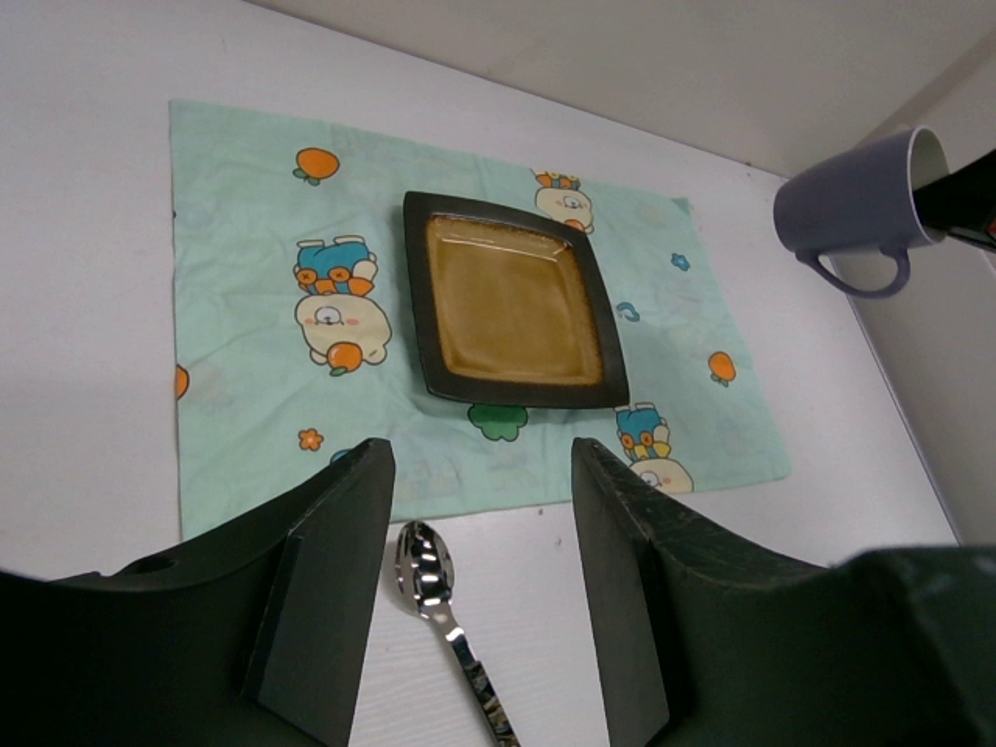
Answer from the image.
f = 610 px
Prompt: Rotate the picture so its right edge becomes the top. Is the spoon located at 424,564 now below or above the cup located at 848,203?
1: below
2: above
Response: 1

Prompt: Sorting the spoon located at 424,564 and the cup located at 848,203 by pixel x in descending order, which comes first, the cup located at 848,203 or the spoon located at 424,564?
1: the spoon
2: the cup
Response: 2

